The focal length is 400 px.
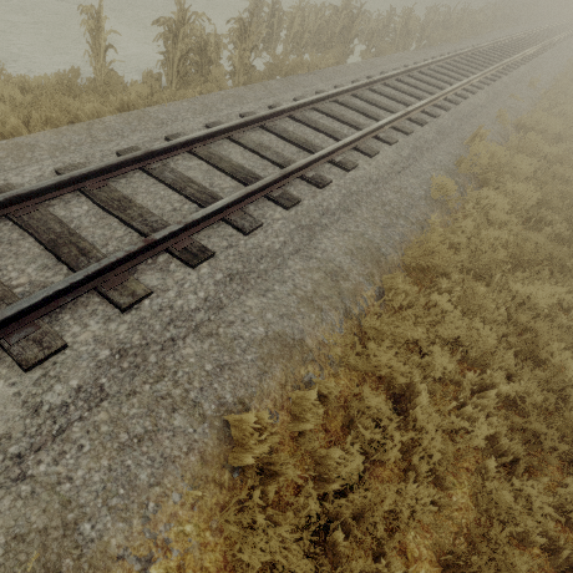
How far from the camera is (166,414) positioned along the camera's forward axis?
3.27 m

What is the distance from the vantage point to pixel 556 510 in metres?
4.18

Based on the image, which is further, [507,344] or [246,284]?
[507,344]

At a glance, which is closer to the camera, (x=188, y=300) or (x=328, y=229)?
(x=188, y=300)

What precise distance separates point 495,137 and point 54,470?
1259cm

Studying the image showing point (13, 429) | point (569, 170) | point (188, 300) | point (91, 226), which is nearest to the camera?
point (13, 429)

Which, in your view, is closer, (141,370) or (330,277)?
(141,370)

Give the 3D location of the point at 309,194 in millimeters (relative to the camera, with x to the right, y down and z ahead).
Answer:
(326, -1410, 6377)

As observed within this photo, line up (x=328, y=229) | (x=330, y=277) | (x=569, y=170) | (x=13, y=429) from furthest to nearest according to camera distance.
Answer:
(x=569, y=170), (x=328, y=229), (x=330, y=277), (x=13, y=429)

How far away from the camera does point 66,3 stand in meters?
13.9

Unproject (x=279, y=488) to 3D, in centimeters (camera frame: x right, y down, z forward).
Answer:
(-7, 185, 354)

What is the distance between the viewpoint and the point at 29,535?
2393 mm

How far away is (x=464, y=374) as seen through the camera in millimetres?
5328

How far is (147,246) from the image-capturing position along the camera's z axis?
13.9 feet

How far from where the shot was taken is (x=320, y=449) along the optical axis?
3.79 m

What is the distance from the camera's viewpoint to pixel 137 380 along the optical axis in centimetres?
343

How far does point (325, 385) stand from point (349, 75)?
36.9 feet

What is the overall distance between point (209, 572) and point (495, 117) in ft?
45.5

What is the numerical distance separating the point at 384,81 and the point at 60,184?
10.2 m

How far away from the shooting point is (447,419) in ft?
14.1

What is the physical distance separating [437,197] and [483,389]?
154 inches

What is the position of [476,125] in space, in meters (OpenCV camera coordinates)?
(5.11, -4.37, 11.79)

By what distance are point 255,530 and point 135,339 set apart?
1.94m
